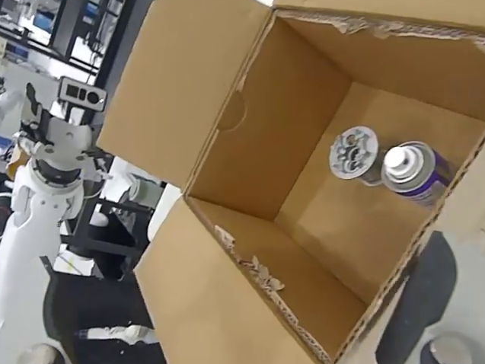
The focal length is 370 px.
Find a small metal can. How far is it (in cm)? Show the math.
Position in the image: (418, 174)
Edge pixels: (404, 196), (429, 146)
Size in the image = √((429 − 404)² + (196 − 146)²) = 56 px
Physical size ≈ 4.3 cm
Depth = focal length × physical size / size in the image = 370 × 4.3 / 56 = 28.4 cm
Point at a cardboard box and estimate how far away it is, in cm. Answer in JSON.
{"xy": [462, 43], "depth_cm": 22.7}
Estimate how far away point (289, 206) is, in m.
0.531
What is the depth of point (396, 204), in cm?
40.6
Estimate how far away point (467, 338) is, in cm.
7.7
